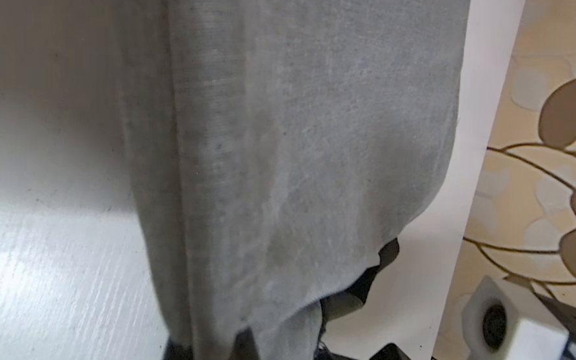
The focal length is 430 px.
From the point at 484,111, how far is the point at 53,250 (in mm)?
611

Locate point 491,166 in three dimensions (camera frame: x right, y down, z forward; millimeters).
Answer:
(313, -29, 760)

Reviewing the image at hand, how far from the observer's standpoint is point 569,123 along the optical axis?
28.13 inches

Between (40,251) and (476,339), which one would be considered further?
(476,339)

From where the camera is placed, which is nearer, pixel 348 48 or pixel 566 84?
pixel 348 48

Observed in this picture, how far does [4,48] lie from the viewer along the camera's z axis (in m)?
0.12

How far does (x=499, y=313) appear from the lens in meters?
0.24

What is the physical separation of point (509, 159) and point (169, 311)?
2.464 ft

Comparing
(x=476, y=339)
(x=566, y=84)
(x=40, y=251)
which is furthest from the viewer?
(x=566, y=84)

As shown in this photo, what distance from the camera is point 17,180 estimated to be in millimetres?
140

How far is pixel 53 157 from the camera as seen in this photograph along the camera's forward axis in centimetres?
14.9

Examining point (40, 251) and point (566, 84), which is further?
point (566, 84)

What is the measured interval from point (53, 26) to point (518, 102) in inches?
29.72

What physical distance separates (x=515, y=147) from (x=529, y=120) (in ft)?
0.14

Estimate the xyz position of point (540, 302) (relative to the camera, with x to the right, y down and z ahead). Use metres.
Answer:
(0.115, 0.050, 0.240)

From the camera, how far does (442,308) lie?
710mm

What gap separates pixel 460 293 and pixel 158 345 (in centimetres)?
63.9

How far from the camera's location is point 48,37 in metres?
0.13

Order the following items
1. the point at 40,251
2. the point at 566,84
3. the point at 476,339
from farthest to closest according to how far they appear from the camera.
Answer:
the point at 566,84 → the point at 476,339 → the point at 40,251

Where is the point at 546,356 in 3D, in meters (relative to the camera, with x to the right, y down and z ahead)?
(0.106, 0.067, 0.221)

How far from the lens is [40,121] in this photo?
140 millimetres

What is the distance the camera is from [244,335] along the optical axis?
94mm

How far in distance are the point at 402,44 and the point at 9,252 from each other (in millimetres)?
190
